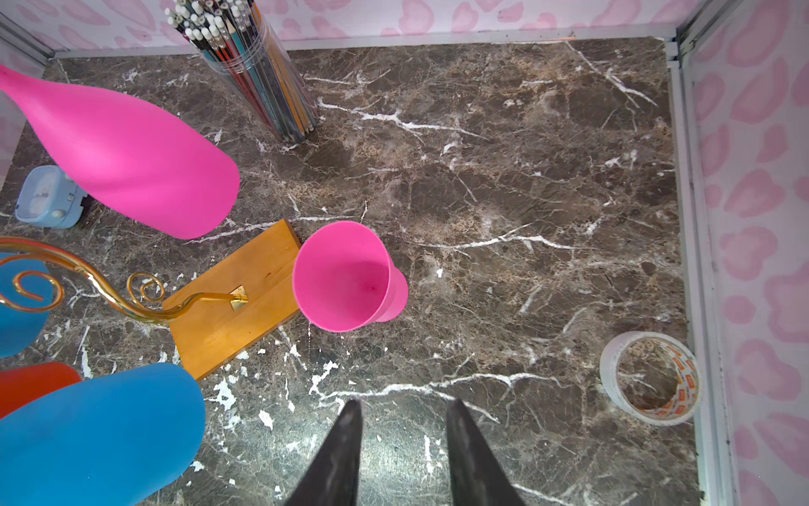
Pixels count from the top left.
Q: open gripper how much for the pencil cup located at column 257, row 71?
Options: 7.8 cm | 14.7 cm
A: 7.8 cm
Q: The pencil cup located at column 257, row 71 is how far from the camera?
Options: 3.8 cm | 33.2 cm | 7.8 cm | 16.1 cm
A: 33.2 cm
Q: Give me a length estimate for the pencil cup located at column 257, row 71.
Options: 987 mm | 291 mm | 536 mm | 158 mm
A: 158 mm
